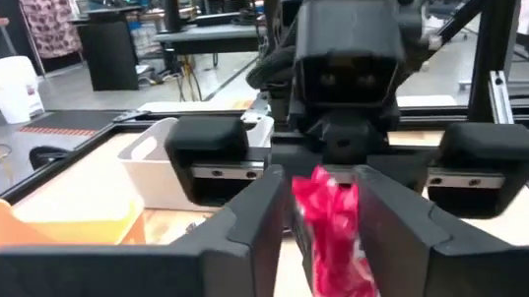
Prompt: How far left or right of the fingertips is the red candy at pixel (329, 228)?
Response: 0.1 in right

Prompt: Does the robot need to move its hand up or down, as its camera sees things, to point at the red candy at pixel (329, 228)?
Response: down

